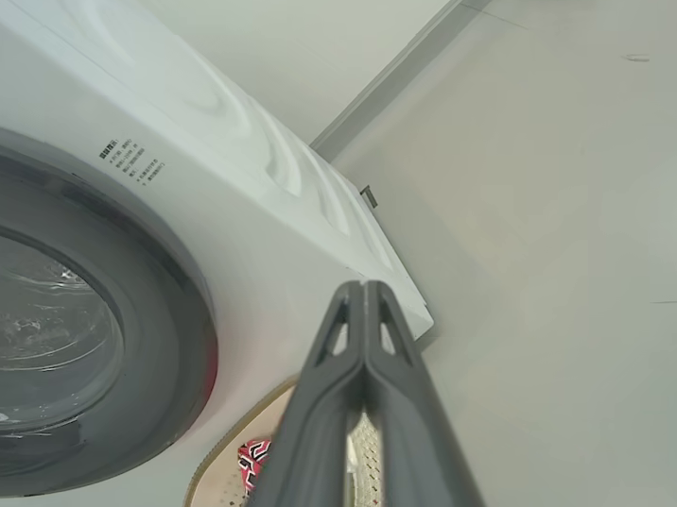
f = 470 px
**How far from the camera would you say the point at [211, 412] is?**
Around 60 centimetres

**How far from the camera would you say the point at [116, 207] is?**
Around 39 centimetres

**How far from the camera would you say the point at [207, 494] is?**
Around 62 centimetres

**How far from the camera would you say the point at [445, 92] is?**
Around 99 centimetres

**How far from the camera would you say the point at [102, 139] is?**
Around 40 centimetres

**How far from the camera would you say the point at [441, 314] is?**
Around 67 centimetres

